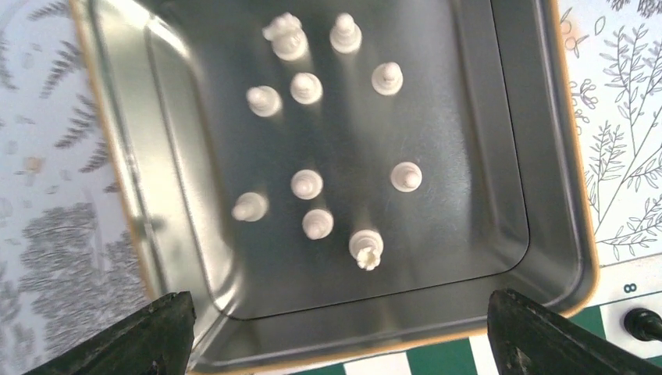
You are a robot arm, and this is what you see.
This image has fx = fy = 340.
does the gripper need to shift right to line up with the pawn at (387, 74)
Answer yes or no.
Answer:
yes
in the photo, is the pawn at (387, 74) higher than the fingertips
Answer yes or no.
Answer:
yes
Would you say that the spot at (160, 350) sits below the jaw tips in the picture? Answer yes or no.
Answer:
yes
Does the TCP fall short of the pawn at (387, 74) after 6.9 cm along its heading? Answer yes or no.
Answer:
yes
